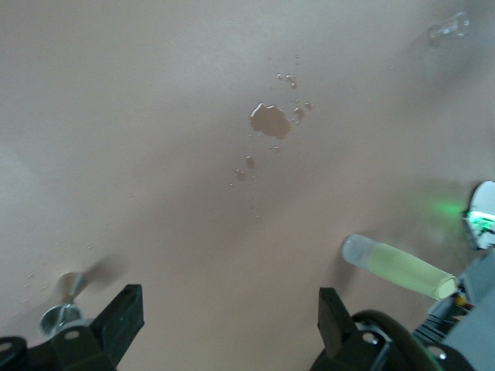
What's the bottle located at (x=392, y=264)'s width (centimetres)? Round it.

6

